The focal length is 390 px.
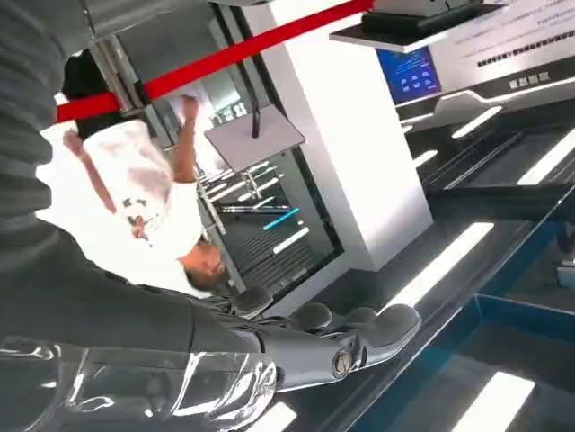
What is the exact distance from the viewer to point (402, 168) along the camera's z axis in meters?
3.535

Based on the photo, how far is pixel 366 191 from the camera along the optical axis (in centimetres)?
336.0

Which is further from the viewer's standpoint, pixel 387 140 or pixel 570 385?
pixel 387 140

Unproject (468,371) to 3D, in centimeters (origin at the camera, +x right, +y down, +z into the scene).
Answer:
(95.6, 81.9, 196.8)

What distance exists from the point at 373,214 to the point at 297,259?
91.4 centimetres

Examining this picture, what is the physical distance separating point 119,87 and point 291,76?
2.301 meters

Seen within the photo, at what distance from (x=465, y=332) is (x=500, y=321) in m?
0.218

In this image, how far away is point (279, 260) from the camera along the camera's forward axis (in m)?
3.770

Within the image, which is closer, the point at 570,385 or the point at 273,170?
the point at 570,385

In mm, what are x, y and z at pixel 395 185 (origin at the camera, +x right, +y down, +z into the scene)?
(995, -275, 3496)

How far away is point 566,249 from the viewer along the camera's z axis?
7.807 feet

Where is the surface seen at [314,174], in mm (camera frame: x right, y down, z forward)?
(249, -381, 3548)

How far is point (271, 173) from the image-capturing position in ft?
13.017

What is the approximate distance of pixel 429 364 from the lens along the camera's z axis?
202.7 cm

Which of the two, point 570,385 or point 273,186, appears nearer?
point 570,385

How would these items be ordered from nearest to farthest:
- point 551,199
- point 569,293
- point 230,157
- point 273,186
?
1. point 230,157
2. point 569,293
3. point 551,199
4. point 273,186

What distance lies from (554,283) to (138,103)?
239.6 centimetres

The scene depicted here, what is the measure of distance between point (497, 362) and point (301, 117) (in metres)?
2.331

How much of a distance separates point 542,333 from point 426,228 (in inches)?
68.24

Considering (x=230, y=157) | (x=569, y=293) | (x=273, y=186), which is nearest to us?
(x=230, y=157)

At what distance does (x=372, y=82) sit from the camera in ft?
11.193

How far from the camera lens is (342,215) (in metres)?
3.438

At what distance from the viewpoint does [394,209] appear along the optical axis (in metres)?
3.482
